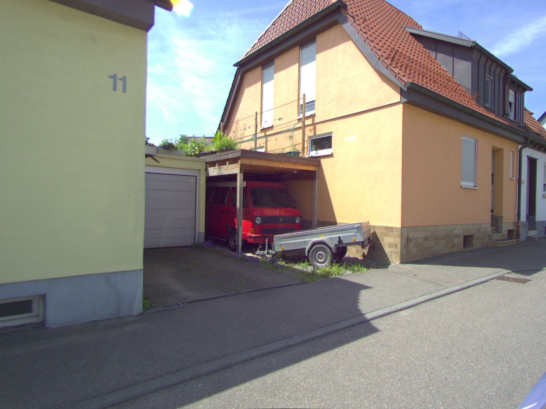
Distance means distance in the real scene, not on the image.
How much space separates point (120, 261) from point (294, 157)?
16.0ft

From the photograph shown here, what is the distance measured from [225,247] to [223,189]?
172 centimetres

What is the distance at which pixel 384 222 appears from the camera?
8.02m

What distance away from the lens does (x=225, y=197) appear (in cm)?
1047

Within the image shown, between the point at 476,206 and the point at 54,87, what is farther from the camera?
the point at 476,206

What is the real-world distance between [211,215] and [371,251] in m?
5.19

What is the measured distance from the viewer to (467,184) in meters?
9.63

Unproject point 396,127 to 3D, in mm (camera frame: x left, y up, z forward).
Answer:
(-2875, 1721, 7731)

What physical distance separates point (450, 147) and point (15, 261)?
30.6ft

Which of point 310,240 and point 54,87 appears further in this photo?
point 310,240

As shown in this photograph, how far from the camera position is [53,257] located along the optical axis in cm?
381

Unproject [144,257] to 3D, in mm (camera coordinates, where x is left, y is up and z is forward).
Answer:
(2959, -1175, 7982)

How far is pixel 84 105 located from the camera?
396 cm

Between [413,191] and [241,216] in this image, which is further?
[241,216]

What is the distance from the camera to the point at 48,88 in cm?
375

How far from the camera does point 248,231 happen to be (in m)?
9.10

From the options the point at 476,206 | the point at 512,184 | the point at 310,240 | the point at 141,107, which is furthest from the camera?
the point at 512,184

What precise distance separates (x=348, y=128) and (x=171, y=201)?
5.14 metres

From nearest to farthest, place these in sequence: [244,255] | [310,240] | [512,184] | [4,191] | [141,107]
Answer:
1. [4,191]
2. [141,107]
3. [310,240]
4. [244,255]
5. [512,184]

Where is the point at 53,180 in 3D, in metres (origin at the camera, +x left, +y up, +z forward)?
(2.39, 0.25, 3.81)

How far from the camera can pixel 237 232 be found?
27.4ft

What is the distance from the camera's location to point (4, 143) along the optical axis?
141 inches

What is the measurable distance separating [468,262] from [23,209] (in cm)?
843
